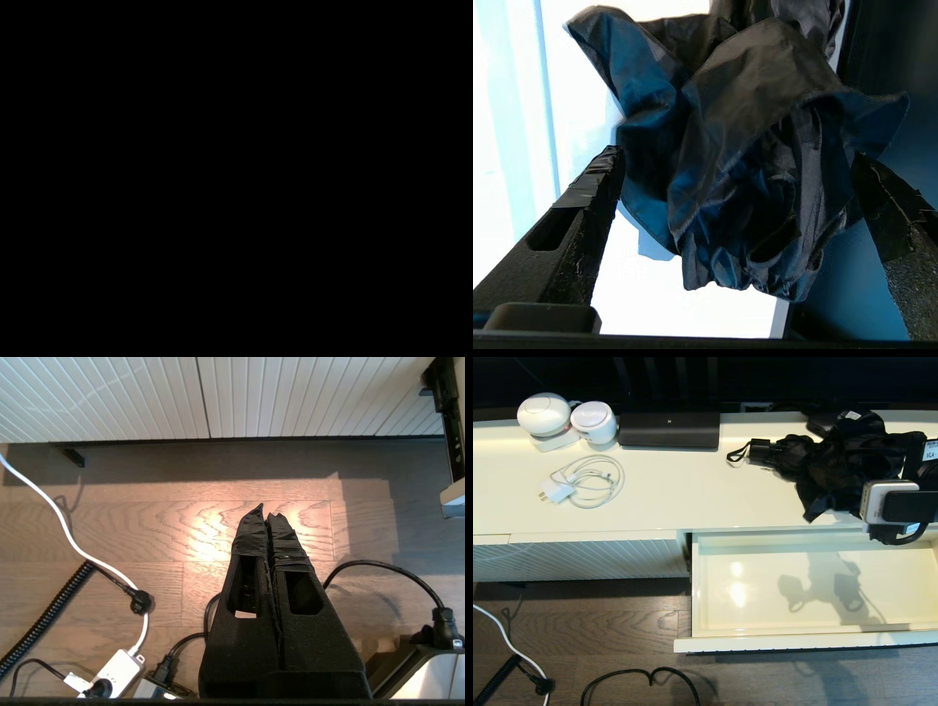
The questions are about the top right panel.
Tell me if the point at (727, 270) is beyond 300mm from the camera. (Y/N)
N
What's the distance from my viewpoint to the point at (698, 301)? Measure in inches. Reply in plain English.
From where the picture was taken, the point at (698, 301) is about 11in away.
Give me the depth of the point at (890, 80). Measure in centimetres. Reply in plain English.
From where the picture was taken, the point at (890, 80) is about 38cm away.
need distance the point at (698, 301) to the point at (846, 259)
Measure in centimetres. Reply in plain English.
The segment joining the point at (698, 301) and the point at (846, 259) has a length of 28cm.
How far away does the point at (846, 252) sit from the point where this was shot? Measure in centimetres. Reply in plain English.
Along the camera's viewing axis, the point at (846, 252) is 47cm out.
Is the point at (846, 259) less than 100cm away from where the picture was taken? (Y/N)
Y
